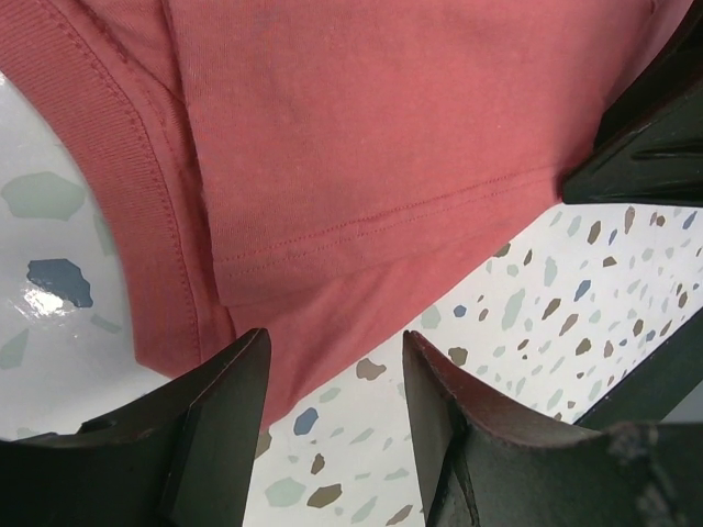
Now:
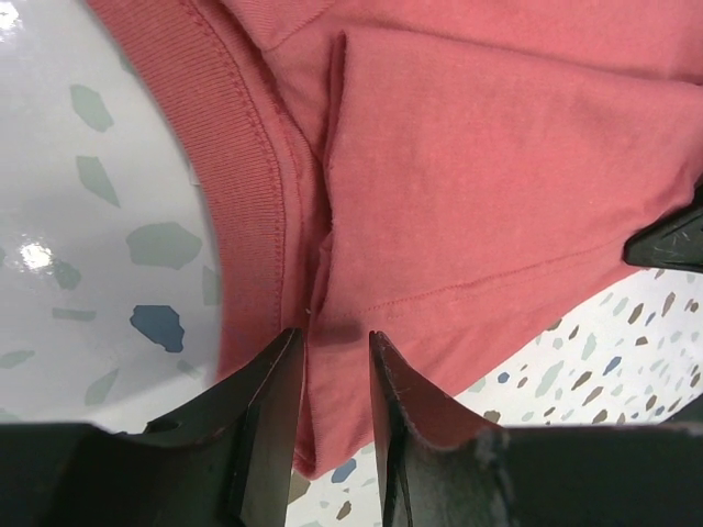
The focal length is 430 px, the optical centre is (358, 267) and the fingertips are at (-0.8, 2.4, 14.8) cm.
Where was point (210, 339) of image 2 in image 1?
[120, 291]
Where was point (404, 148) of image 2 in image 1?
[263, 79]
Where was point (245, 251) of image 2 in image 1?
[129, 208]
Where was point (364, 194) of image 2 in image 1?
[228, 129]
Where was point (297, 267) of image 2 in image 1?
[189, 219]
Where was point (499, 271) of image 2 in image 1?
[405, 203]
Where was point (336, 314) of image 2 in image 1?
[228, 256]
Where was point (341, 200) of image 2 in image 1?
[203, 136]
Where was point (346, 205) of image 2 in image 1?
[210, 141]
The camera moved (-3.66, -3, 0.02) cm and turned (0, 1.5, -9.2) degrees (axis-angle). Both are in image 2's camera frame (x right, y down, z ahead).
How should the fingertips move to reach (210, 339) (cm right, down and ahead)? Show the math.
In image 1: (120, 291)
Lens distortion: small
With the camera's turn undone = (120, 291) rotated by (0, -1.5, 9.2) degrees = (104, 252)
Disparity in x = 104 - 210 = -106 px
Pixels from centre = 104 - 358 = -254 px
Depth = (focal length × move right - pixels from centre × move ahead) / disparity = (430 × (-3.66) - (-254) × 0.02) / (-106) = (-1573.8 - (-5.08)) / (-106) = -1568.72 / (-106) = 14.8 cm
Right of the camera = (x - centre x) × depth / focal length = (210 - 358) × 14.8 / 430 = -5.1 cm
Down from the camera = (y - centre y) × depth / focal length = (339 - 267) × 14.8 / 430 = 2.5 cm
Offset = (right, down, depth) - fingertips = (-5.1, 2.5, 14.8) - (-0.8, 2.4, 14.8) = (-4.3, 0.1, 0.0) cm
Would closing now pinch that exact spot? maybe
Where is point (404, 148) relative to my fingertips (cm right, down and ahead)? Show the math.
In image 1: (263, 79)
Lens distortion: small
With the camera's turn undone = (263, 79) rotated by (0, -1.5, 9.2) degrees = (283, 64)
Disparity in x = 283 - 404 = -121 px
Pixels from centre = 283 - 358 = -75 px
Depth = (focal length × move right - pixels from centre × move ahead) / disparity = (430 × (-3.66) - (-75) × 0.02) / (-121) = (-1573.8 - (-1.5)) / (-121) = -1572.3 / (-121) = 13.0 cm
Right of the camera = (x - centre x) × depth / focal length = (404 - 358) × 13.0 / 430 = 1.4 cm
Down from the camera = (y - centre y) × depth / focal length = (148 - 267) × 13.0 / 430 = -3.6 cm
Offset = (right, down, depth) - fingertips = (1.4, -3.6, 13.0) - (-0.8, 2.4, 14.8) = (2.2, -6.0, -1.8) cm
Would closing now pinch that exact spot? no
